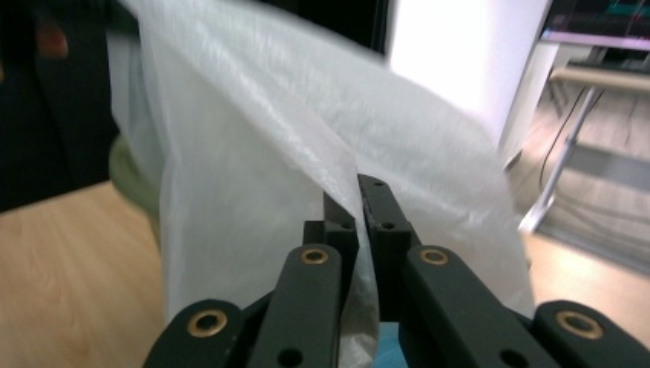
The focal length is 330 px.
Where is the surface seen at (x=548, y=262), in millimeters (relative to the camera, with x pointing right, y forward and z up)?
(297, 439, -105)

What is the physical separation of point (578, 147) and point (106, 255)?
1.866 m

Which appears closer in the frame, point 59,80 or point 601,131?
point 59,80

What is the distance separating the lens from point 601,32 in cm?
135.5

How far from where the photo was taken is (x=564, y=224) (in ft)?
5.342

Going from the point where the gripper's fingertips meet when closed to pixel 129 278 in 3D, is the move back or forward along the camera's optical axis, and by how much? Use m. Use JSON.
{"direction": "forward", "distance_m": 0.258}

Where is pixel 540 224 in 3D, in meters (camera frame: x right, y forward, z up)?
(1.056, 1.617, -0.201)

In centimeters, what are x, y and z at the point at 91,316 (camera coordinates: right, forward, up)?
(-22.8, 32.4, -13.0)

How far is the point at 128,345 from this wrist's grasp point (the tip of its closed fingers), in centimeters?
29.9

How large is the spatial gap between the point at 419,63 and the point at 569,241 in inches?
43.84

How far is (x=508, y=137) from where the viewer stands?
5.821ft

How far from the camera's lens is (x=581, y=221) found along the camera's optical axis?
1664 millimetres

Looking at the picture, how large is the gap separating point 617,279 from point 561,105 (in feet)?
13.422

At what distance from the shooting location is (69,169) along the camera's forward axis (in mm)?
1106

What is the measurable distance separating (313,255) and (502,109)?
5.863ft

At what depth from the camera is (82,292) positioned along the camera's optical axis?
0.350m

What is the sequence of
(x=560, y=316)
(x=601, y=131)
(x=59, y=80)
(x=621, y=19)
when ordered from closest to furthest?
(x=560, y=316), (x=59, y=80), (x=621, y=19), (x=601, y=131)

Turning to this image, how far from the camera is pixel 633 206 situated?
1.820 metres

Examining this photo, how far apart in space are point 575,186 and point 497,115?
0.843 m

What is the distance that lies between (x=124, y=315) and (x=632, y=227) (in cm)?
215.6

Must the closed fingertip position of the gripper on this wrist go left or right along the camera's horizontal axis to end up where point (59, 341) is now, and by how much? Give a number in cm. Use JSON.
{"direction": "left", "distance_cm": 24.9}

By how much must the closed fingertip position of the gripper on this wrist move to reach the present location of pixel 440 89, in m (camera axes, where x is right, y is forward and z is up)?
(0.598, 1.618, 0.495)

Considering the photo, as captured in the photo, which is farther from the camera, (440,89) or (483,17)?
(440,89)

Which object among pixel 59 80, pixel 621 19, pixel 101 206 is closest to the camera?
pixel 101 206

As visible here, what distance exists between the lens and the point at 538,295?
1.272ft

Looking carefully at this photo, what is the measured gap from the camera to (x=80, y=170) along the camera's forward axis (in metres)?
1.132

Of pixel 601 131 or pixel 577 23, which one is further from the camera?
pixel 601 131
